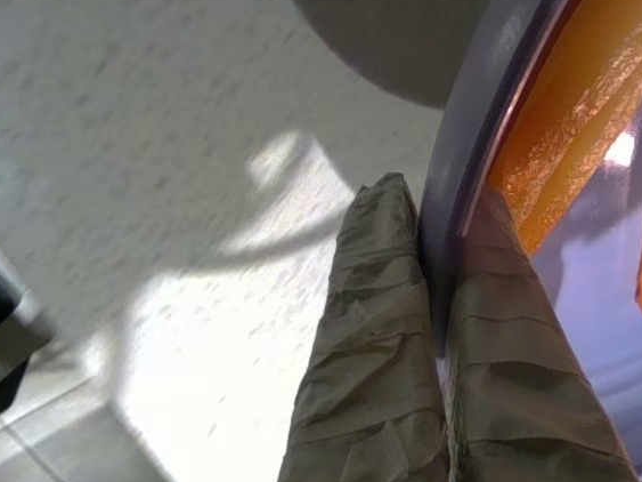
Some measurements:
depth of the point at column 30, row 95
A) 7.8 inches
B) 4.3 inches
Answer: A
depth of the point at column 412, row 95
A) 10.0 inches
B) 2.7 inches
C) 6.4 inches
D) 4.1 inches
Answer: A
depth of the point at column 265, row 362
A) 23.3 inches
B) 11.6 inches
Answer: B
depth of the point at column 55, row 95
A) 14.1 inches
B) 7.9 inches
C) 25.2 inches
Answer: B
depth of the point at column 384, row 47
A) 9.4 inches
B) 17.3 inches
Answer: A
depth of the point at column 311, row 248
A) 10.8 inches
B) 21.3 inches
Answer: A
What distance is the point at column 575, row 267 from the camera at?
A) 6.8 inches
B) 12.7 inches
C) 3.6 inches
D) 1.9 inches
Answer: A
